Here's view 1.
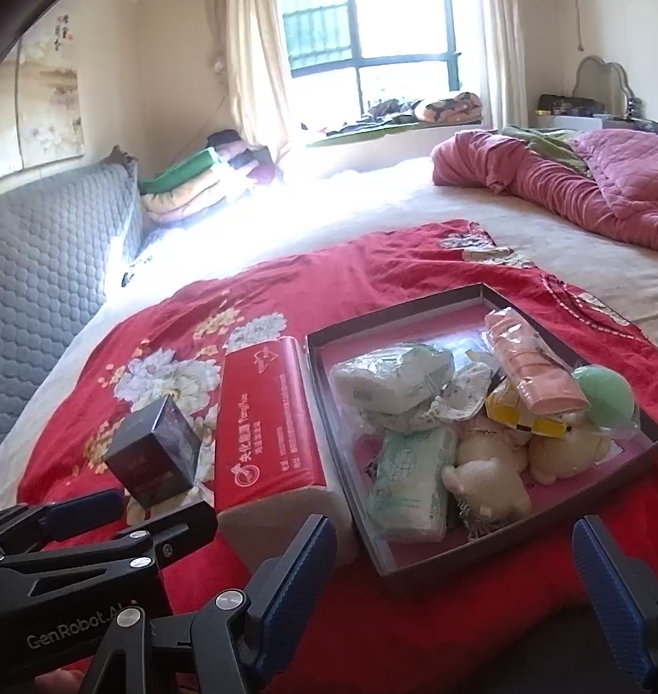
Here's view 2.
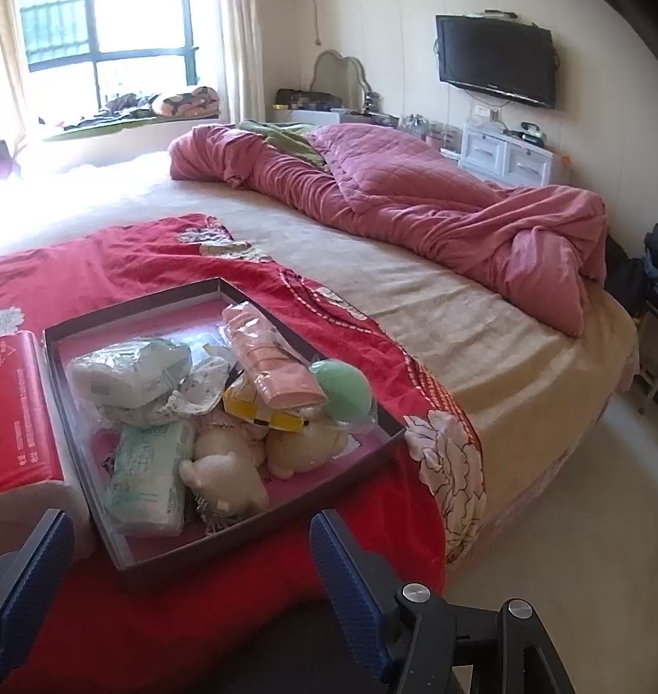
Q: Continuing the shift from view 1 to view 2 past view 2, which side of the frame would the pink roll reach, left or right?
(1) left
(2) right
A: 1
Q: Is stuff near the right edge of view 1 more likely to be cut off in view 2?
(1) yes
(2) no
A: 2
